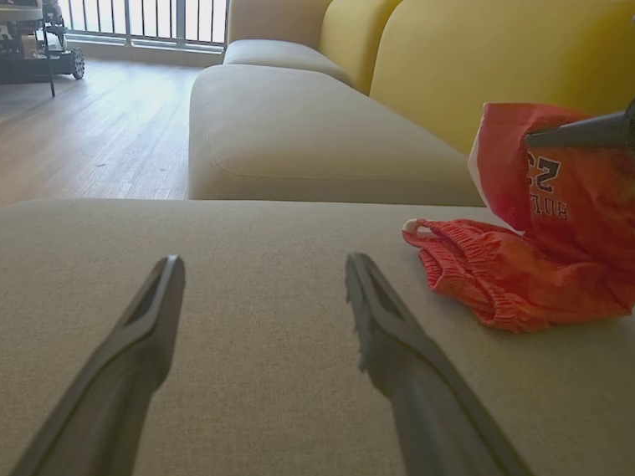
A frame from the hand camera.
| the printed number at (542,178) compared to pixel (304,138), nearer | the printed number at (542,178) |
| the printed number at (542,178) ↔ pixel (234,391) distance | 0.273 m |
| spatial distance pixel (304,138) to pixel (557,52) | 0.470 m |
| pixel (79,98) distance to camera | 2.226 m |
| dist pixel (53,252) to pixel (79,98) | 2.363 m |
| pixel (53,252) depth estimate | 0.342 m |
| closer to viewer pixel (448,115) vs pixel (557,52) | pixel (557,52) |
| real distance pixel (448,115) to pixel (263,94) | 0.489 m |
